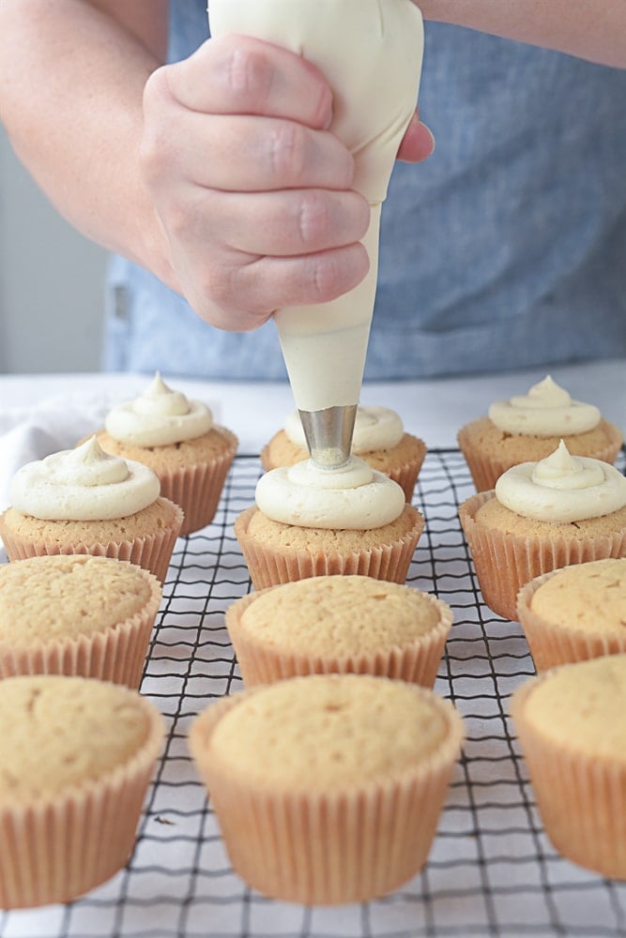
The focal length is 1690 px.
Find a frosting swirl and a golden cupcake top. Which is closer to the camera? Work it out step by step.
Frosting swirl: at (329, 495), depth ≈ 59.1 cm
Golden cupcake top: at (329, 733), depth ≈ 45.3 cm
Depths: 45.3 < 59.1
Closer to the camera: golden cupcake top
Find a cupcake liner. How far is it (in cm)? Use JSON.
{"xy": [329, 825], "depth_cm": 44.4}
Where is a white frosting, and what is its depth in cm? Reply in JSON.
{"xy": [83, 485], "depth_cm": 61.4}
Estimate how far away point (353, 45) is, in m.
0.46
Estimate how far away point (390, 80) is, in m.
0.47
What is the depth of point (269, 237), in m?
0.49
